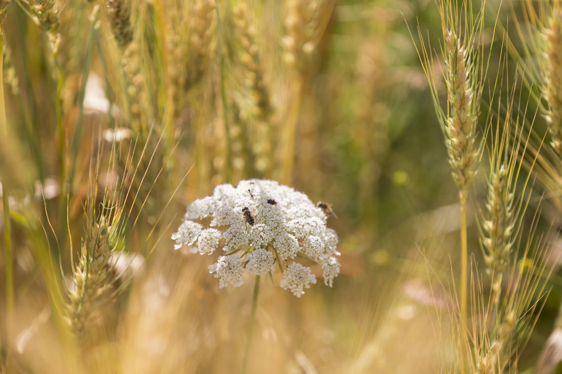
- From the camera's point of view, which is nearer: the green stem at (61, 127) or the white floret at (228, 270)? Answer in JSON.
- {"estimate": "white floret"}
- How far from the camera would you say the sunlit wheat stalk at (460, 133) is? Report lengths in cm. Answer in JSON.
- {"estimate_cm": 26.3}
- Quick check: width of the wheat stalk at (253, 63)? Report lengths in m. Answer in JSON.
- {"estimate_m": 0.011}
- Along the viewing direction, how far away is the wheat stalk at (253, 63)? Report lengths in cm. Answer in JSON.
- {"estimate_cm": 34.0}
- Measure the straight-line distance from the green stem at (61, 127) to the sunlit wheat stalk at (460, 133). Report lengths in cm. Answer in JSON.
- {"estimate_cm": 20.9}
